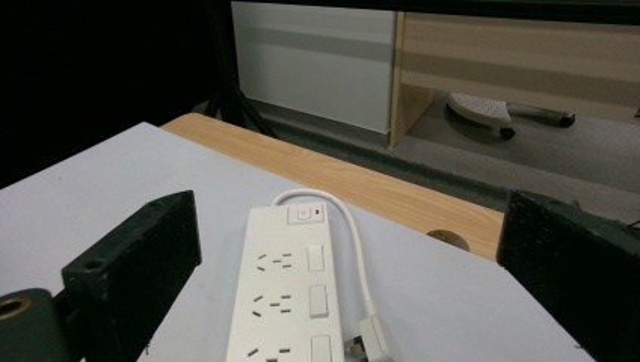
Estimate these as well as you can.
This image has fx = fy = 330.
For this image, determine the depth of the point at (544, 193). Use cm. Digits only.
Answer:
130.3
How far back from the lens is the point at (319, 71) in cm? Digits only.
Answer:
160.9
Is the point at (421, 276) less than 10 centimeters out from the lens?
Answer:
No
Which is nearer to us in this shot, the point at (523, 133) or the point at (618, 33)?
Answer:
point at (618, 33)
Tell me how far into the scene the point at (215, 165) sits, measured from the camera. Use cm. Digits only.
Answer:
47.7
